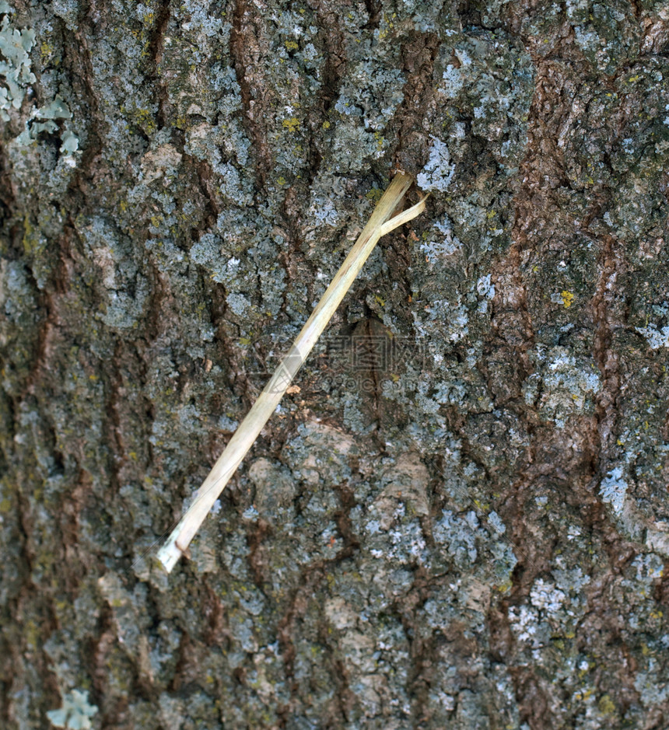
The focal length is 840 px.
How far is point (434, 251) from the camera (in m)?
0.182
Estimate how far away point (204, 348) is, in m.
0.200
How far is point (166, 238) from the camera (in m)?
0.193
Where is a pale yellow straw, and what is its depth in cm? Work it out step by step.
Pixel: (288, 368)
Edges: (164, 567), (410, 178)
Size in pixels = sqrt((410 - 164)**2 + (567 - 178)**2) = 460 px
Actual size ~ 10.3 cm
Depth = focal length * actual size / size in pixels = 840 * 10.3 / 460 = 18.8 cm
